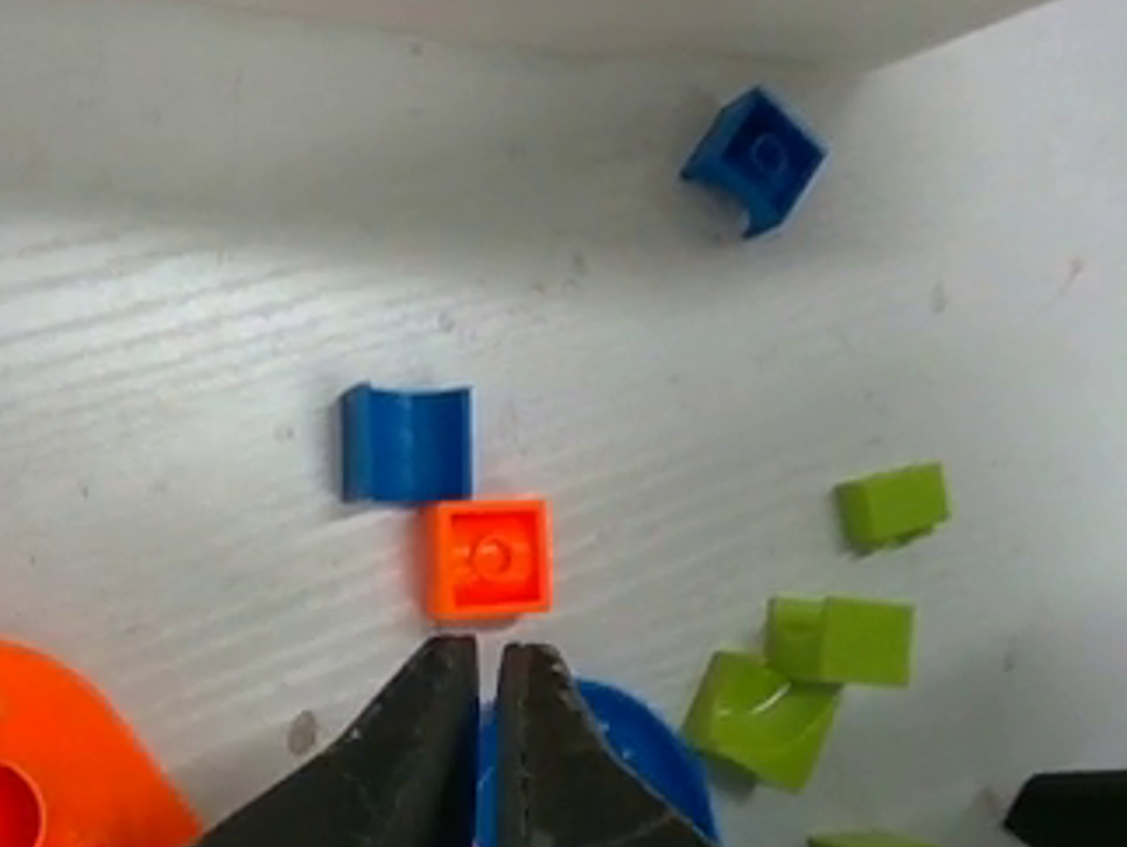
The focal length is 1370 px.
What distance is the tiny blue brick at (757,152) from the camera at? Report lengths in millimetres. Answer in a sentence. The camera sees the tiny blue brick at (757,152) at a depth of 212 mm.
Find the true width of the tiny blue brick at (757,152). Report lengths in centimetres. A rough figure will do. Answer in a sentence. A gripper closing on the tiny blue brick at (757,152) needs an opening of about 2 cm.
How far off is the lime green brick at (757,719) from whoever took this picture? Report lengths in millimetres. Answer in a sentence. From the viewpoint of this photo, the lime green brick at (757,719) is 204 mm away.
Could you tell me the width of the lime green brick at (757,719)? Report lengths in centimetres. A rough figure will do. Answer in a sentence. The span of the lime green brick at (757,719) from edge to edge is 2 cm.
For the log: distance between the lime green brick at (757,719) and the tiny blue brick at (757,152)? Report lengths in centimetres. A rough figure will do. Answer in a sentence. Measured point to point, the lime green brick at (757,719) and the tiny blue brick at (757,152) are 9 cm apart.
